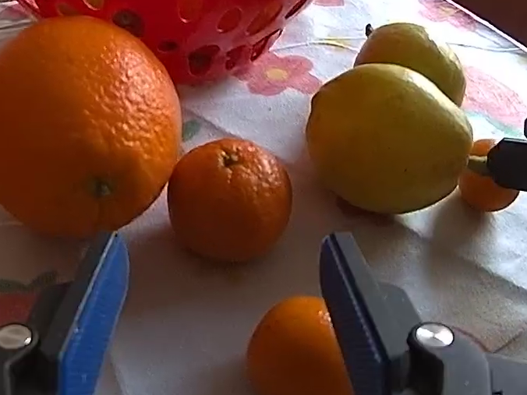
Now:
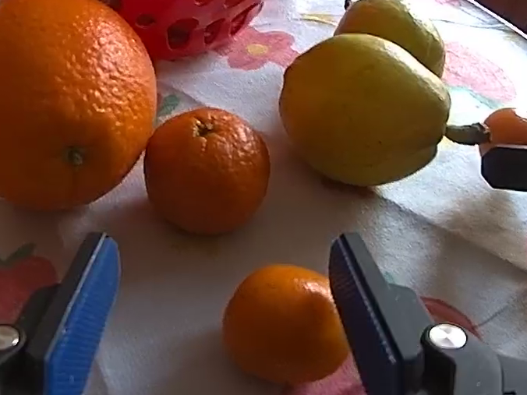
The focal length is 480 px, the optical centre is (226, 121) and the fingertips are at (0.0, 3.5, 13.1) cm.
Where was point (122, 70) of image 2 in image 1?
[149, 102]
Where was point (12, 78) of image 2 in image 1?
[41, 110]
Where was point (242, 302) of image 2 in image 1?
[265, 333]
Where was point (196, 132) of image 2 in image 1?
[221, 164]
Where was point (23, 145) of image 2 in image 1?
[51, 176]
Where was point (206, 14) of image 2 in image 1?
[228, 40]
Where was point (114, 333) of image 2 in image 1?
[137, 361]
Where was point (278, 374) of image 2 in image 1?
out of view
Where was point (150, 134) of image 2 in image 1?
[175, 164]
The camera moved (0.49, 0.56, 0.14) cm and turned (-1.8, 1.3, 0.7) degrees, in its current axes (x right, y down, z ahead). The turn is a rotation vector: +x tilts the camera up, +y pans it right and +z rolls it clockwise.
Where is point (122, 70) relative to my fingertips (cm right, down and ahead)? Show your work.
Same point in image 1: (149, 102)
Lens distortion: small
Without the rotation = (149, 102) rotated by (1.8, -1.3, -0.7) degrees = (137, 88)
Disparity in y = 88 − 70 = 18 px
Pixels from centre = 88 − 121 = -33 px
Depth = (focal length × move down − pixels from centre × move ahead) ÷ disparity = (480 × 0.56 − (-33) × 0.14) ÷ 18 = (268.8 − (-4.62)) ÷ 18 = 273.42 ÷ 18 = 15.2 cm
Right of the camera = (x − centre x) × depth ÷ focal length = (122 − 226) × 15.2 ÷ 480 = -3.3 cm
Down from the camera = (y − centre y) × depth ÷ focal length = (70 − 121) × 15.2 ÷ 480 = -1.6 cm
From the fingertips = (right, down, depth) − fingertips = (-3.3, -1.6, 15.2) − (0.0, 3.5, 13.1) = (-3.3, -5.1, 2.1) cm
Between the fingers? no
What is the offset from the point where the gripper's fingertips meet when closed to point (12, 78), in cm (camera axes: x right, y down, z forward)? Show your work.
Same point in image 1: (41, 110)
Lens distortion: too large to triangulate
Estimated depth ≈ 12.7 cm
Right of the camera ≈ -6.1 cm
Down from the camera ≈ -1.2 cm
From the fingertips = (right, down, depth) − fingertips = (-6.1, -1.2, 12.7) − (0.0, 3.5, 13.1) = (-6.1, -4.7, -0.4) cm
Between the fingers? no
